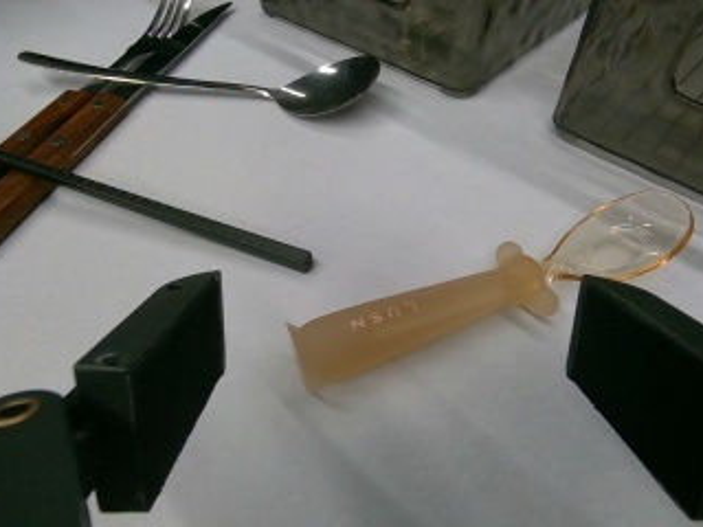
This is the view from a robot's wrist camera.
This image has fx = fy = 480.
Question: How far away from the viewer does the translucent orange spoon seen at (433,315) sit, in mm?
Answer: approximately 135 millimetres

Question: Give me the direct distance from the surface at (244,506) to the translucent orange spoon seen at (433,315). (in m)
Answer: approximately 0.069 metres

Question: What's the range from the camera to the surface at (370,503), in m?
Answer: approximately 0.115 metres

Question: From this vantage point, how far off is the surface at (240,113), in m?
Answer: approximately 0.218 metres

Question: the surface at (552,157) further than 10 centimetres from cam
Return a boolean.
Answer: true

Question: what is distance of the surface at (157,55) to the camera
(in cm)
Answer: approximately 24.8 centimetres

